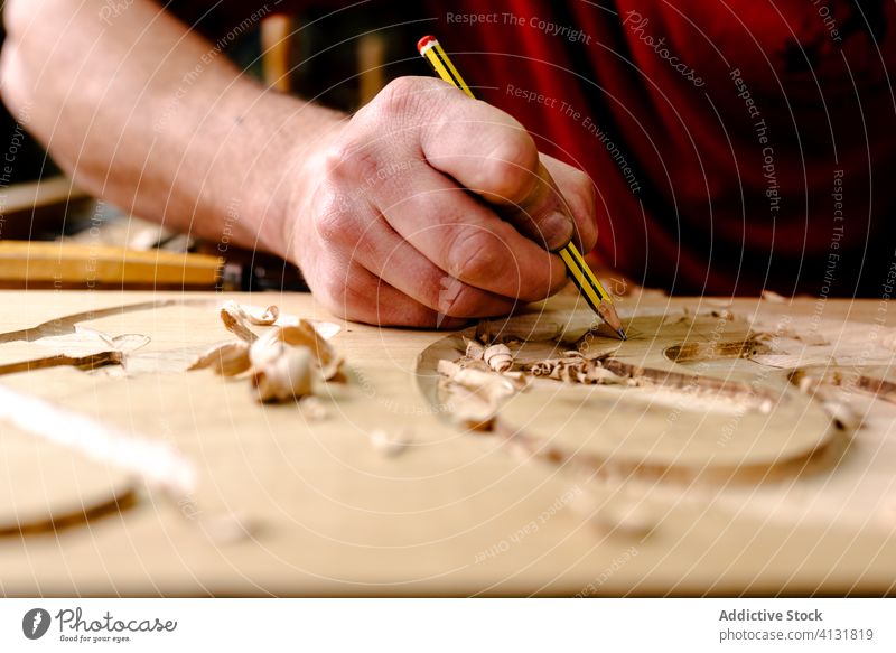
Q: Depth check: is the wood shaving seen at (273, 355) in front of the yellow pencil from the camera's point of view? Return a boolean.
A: True
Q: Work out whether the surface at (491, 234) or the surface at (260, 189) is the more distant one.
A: surface at (260, 189)
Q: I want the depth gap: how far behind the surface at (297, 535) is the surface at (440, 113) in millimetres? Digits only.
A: 148
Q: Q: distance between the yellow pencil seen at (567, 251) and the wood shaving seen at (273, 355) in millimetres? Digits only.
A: 140
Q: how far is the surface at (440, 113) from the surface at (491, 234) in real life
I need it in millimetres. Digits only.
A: 49
